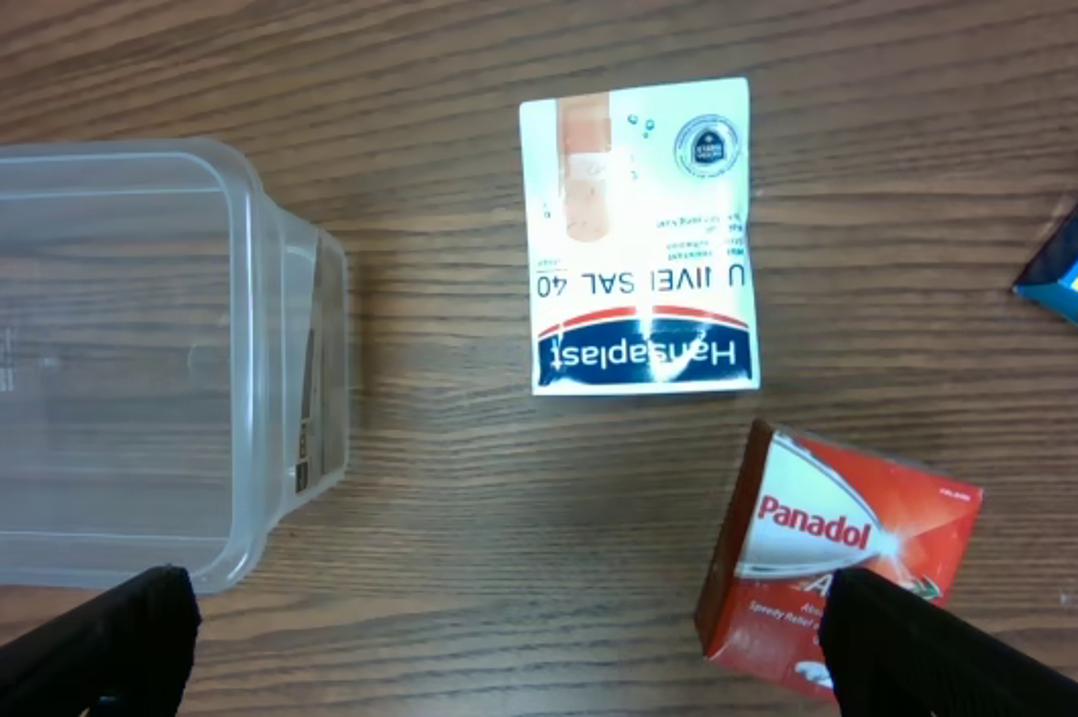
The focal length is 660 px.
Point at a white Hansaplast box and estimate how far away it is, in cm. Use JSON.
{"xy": [638, 233], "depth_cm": 22.9}
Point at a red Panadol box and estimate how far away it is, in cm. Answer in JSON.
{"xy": [840, 540], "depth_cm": 22.7}
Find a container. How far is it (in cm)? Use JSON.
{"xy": [58, 367], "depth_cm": 31.2}
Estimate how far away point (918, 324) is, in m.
0.249
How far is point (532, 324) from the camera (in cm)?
23.8
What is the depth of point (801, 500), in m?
0.229
